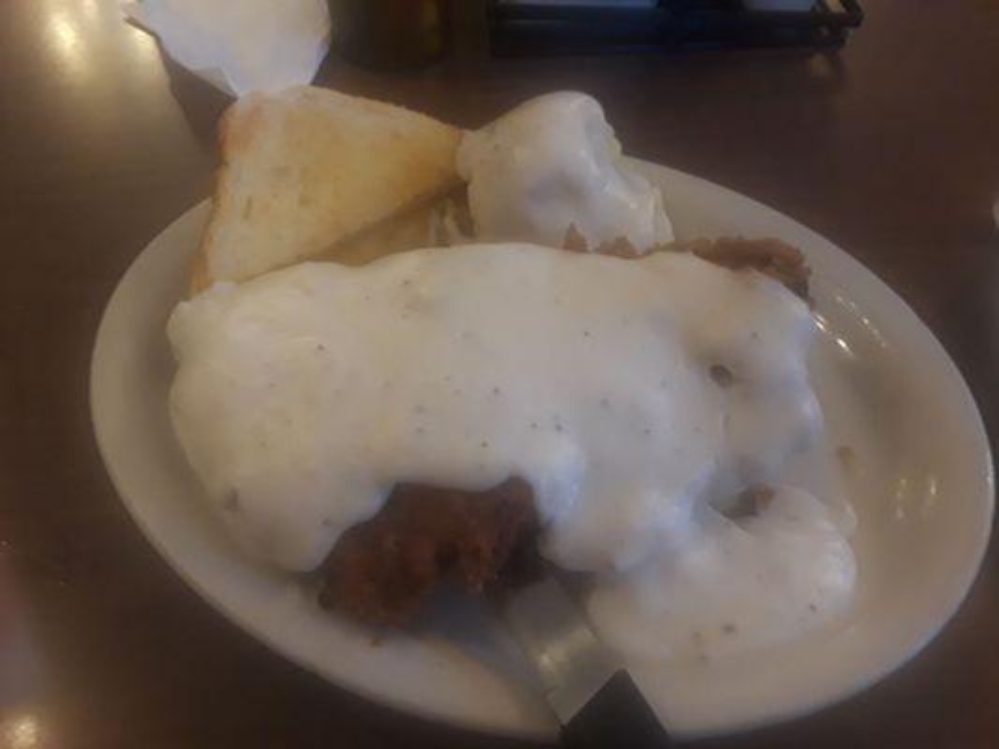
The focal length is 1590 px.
How long does the white oval plate at pixel <465, 650> measure from end to end? Roughly is fine. Don't use digits. Answer: twenty-eight centimetres
The white gravy at pixel <529, 414>, length end to end? Roughly is fine. Don't use digits. Answer: twenty-two centimetres
From where this photo was taken, how far away is the toast slice at pixel <317, 178>? Roughly is fine. Don't use digits. Answer: sixty-two centimetres
